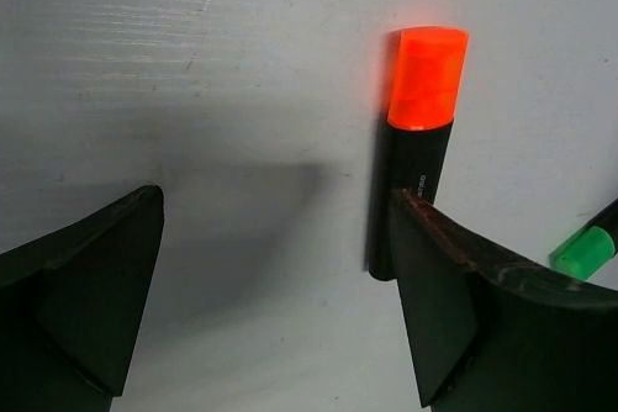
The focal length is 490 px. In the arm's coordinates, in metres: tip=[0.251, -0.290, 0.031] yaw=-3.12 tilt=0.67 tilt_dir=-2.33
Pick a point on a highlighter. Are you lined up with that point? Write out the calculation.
Highlighter: pixel (417, 153)
Going straight down, the gripper lands at: (249, 174)
Error right in the image: about 0.058 m
Error up in the image: about 0.002 m
Image right, in the arm's axes = (cos(yaw), sin(yaw)) = (cos(-3.12), sin(-3.12)) = (-1.000, -0.022)
Image up, in the arm's axes = (-sin(yaw), cos(yaw)) = (0.022, -1.000)
Move = error right * image right + error up * image up = 0.058 * (-1.000, -0.022) + 0.002 * (0.022, -1.000) = (-0.058, -0.003) m
Target = tip + move = (0.251, -0.290) + (-0.058, -0.003) = (0.193, -0.293) m
Length of the move = sqrt((-0.058)^2 + (-0.003)^2) = 0.058 m
Lined up (within 0.02 m)? 0.058 >= 0.02, so no
